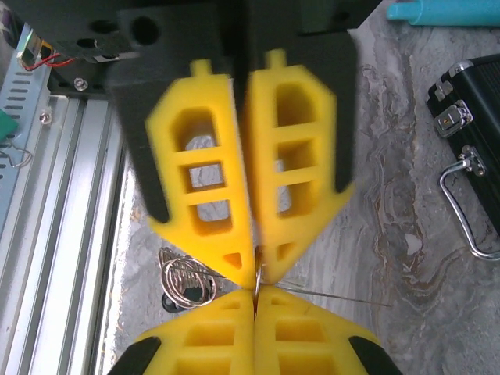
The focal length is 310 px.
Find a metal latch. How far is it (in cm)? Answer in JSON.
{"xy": [457, 115], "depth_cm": 31.7}
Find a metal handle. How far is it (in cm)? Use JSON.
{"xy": [464, 164], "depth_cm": 31.5}
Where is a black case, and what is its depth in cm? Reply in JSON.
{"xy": [464, 97], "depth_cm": 31.2}
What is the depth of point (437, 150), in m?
0.350
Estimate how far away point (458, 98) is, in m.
0.318
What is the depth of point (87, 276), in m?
0.269
